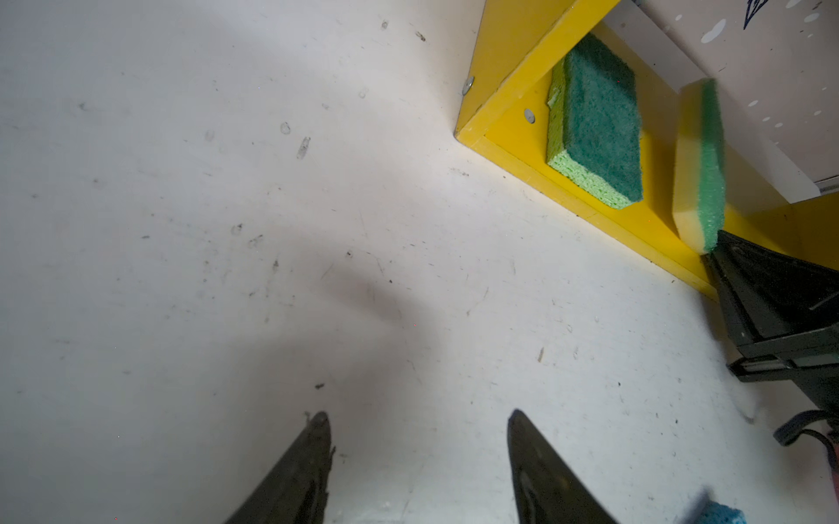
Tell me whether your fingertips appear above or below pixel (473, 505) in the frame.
Above.
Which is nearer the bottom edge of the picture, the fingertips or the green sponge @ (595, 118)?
The fingertips.
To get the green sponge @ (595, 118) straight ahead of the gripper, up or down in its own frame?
Up.
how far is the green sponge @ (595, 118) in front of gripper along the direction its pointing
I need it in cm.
14.4 centimetres.
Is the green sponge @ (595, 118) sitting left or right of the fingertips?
Right.
